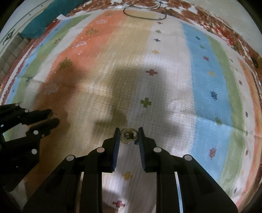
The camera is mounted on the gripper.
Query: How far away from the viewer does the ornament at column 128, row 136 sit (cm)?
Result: 11.4 centimetres
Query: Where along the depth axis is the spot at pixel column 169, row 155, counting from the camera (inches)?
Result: 2.8 inches
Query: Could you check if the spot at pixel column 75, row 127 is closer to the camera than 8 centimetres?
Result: No
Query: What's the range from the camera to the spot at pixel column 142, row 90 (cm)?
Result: 15.6 centimetres
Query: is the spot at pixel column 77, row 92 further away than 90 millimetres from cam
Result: Yes
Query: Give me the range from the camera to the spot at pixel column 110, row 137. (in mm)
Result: 135 millimetres
